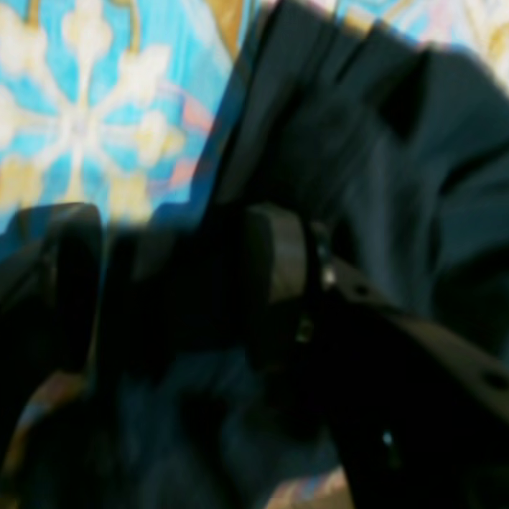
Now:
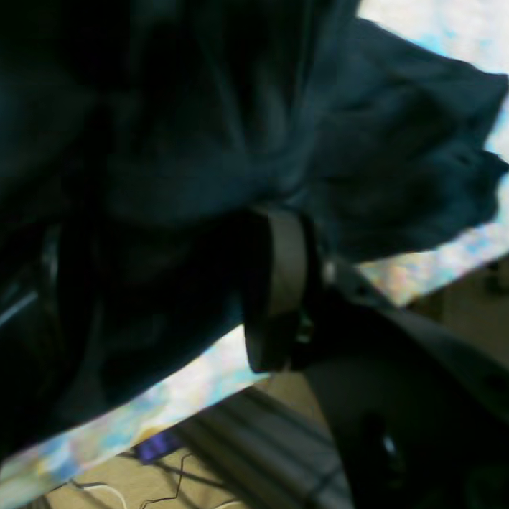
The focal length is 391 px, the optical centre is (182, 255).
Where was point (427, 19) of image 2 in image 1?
out of view
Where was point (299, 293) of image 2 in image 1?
on the gripper
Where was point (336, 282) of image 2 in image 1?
on the gripper
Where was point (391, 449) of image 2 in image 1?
on the gripper
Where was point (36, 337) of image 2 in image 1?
on the gripper
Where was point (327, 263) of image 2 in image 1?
on the gripper
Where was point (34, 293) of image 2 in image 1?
on the gripper
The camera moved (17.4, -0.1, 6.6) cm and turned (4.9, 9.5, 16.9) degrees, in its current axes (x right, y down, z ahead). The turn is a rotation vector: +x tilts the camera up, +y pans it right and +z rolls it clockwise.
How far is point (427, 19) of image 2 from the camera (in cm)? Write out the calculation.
Match in image 1: out of view, so can't triangulate
Depth by eye ≈ 27.4 cm
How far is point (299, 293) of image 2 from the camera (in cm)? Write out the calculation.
Match in image 1: it moves with the camera, so can't triangulate
Depth by eye ≈ 8.6 cm
